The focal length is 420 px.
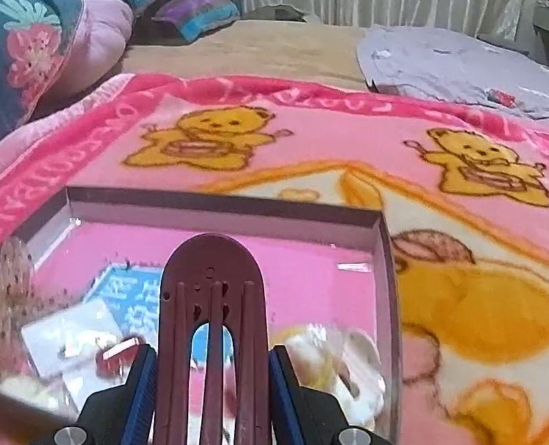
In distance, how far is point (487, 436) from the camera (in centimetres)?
20.9

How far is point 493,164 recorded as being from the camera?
51.9 centimetres

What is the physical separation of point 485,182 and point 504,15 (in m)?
2.569

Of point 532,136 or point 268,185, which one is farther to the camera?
point 532,136

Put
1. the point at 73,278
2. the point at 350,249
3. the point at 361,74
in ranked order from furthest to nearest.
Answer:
the point at 361,74 → the point at 350,249 → the point at 73,278

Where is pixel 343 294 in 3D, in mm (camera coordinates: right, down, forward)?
(53, 54, 311)

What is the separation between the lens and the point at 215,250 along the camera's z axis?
12.5cm

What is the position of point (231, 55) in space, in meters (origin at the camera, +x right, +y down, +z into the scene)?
(-0.102, -0.436, 1.032)

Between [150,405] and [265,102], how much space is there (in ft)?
1.974

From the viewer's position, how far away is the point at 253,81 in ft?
2.290

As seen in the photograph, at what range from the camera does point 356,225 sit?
1.159ft

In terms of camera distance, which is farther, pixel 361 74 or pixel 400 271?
pixel 361 74

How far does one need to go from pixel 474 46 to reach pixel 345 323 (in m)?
1.492

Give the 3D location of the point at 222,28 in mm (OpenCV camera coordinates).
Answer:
(-169, -722, 1430)

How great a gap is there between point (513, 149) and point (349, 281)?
0.428 metres

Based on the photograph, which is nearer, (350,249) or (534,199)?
(350,249)

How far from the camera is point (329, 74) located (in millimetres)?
874

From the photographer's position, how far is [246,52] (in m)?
1.065

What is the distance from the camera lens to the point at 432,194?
445mm

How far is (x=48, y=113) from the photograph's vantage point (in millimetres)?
664

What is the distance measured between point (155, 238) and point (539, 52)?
3033mm

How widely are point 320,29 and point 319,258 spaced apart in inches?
51.06

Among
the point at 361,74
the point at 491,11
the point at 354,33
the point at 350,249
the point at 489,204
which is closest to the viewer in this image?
the point at 350,249
